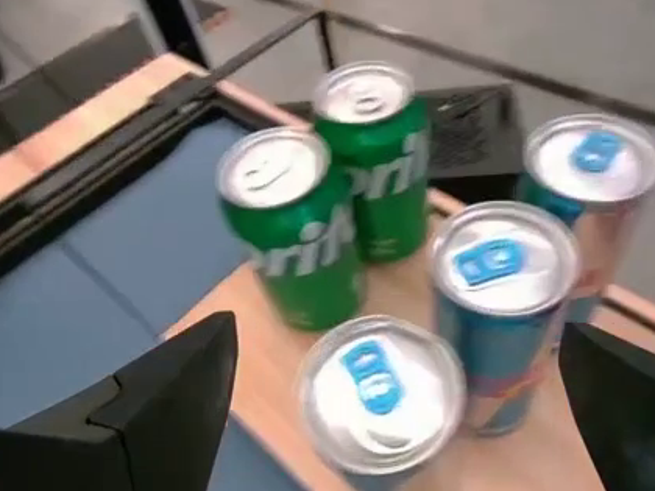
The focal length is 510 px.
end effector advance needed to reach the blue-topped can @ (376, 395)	3cm.
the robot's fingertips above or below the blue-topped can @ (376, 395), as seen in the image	Above.
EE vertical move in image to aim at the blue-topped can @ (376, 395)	Down.
